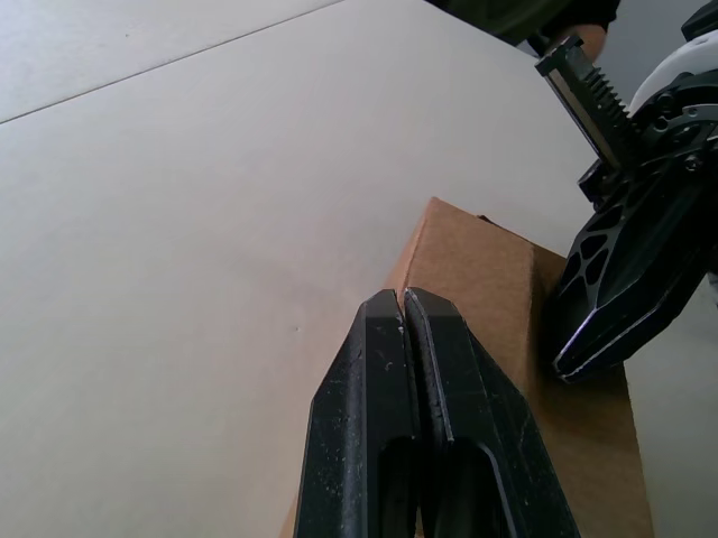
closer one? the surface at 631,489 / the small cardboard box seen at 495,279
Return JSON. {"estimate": "surface at 631,489"}
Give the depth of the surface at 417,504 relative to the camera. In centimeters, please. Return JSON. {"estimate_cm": 6.1}
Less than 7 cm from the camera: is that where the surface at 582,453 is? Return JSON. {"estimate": false}
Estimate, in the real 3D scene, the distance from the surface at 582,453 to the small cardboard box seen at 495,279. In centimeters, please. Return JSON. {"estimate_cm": 4.6}
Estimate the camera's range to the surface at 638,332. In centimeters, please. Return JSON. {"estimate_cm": 10.2}
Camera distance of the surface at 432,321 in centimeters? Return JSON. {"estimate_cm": 7.6}
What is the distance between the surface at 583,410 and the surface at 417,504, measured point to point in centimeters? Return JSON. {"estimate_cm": 6.4}
